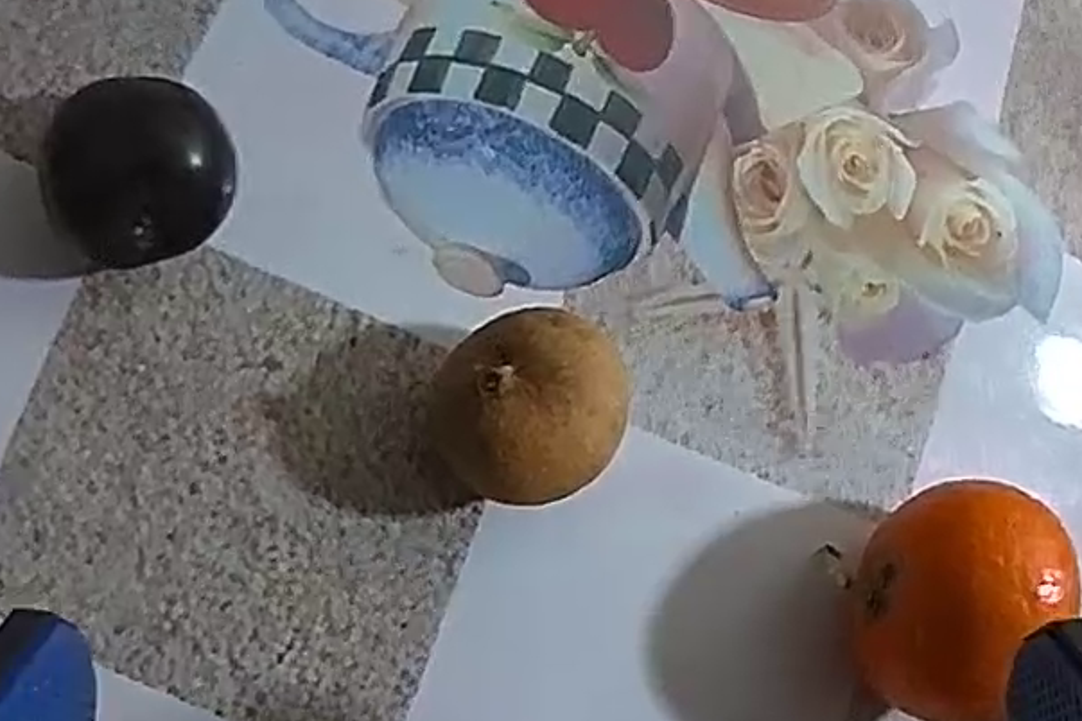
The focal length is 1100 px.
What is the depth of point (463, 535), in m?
0.155
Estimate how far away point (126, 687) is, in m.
0.138
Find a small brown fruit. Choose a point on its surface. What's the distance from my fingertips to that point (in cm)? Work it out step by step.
Where the fingertips would meet: at (539, 583), depth ≈ 13.1 cm
Small brown fruit: at (526, 397), depth ≈ 13.9 cm
Forward = object depth - fingertip depth = 13.9 - 13.1 = 0.8 cm
Right of the fingertips ≈ -0.2 cm
Down from the fingertips ≈ -2.2 cm
Total distance = √(forward² + right² + down²) = √(0.8² + (-0.2)² + (-2.2)²) = 2.3 cm
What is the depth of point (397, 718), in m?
0.146
